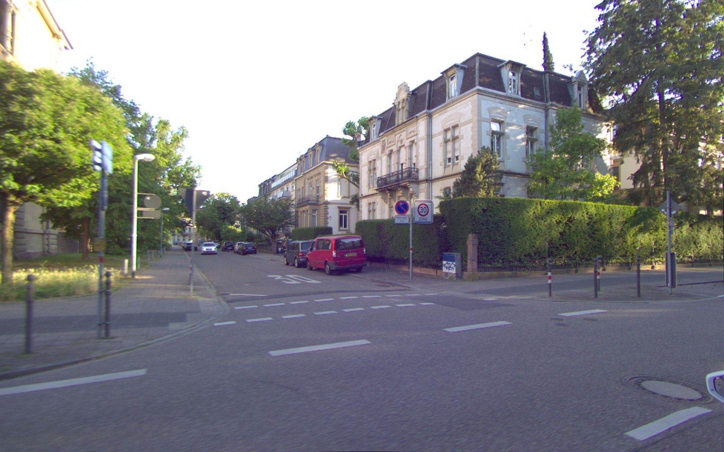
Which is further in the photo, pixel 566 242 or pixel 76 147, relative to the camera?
pixel 566 242

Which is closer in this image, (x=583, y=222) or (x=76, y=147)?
(x=76, y=147)

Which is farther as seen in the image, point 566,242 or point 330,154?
point 330,154

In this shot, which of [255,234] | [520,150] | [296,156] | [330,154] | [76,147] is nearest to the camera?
[76,147]

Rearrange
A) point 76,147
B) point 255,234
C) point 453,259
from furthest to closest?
point 255,234, point 453,259, point 76,147

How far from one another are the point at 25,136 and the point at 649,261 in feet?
86.6

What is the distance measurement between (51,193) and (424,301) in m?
10.3

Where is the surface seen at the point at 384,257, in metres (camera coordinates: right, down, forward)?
(1.09, 1.54, 20.49)

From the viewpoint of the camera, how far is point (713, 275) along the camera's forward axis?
15.7m

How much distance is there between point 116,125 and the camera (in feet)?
36.9

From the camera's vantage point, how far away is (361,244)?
61.1ft

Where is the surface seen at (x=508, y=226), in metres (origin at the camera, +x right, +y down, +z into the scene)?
(5.98, -0.08, 15.46)

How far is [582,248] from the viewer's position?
58.3 feet

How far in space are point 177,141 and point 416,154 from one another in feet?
169

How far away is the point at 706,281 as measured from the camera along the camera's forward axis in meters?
14.1

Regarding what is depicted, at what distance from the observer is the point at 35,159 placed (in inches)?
378

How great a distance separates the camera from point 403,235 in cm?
1772

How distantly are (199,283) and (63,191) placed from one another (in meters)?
5.19

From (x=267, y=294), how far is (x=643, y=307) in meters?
9.57

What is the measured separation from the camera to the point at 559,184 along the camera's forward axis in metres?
22.4

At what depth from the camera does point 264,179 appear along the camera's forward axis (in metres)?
77.0

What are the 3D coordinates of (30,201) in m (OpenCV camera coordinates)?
(-8.85, -0.68, 9.83)

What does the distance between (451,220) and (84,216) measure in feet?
69.1
